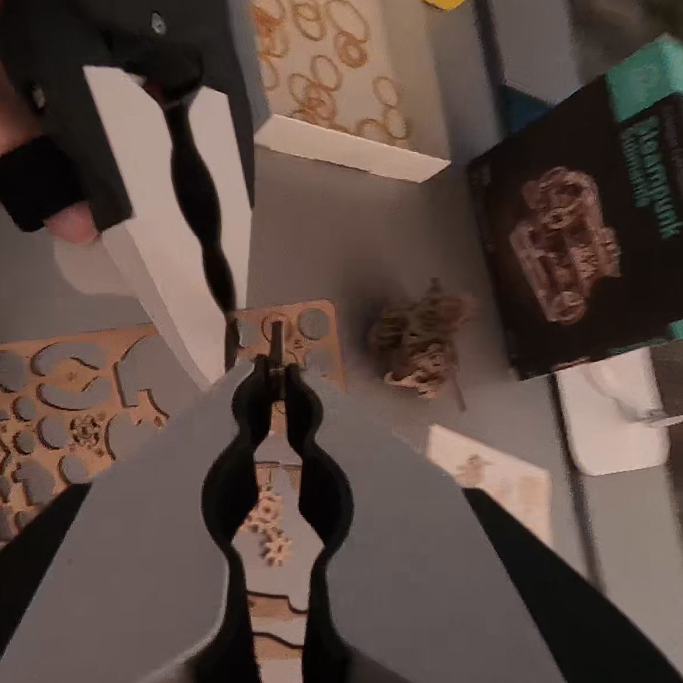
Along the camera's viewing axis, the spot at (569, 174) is 51.6 centimetres out.
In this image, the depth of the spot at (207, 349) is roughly 19.7 centimetres.
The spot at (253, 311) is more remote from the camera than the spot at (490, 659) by 13.5 centimetres.
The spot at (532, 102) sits 70.1 centimetres from the camera.
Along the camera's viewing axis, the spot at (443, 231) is 54.9 centimetres out.
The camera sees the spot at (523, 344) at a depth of 54.9 centimetres.
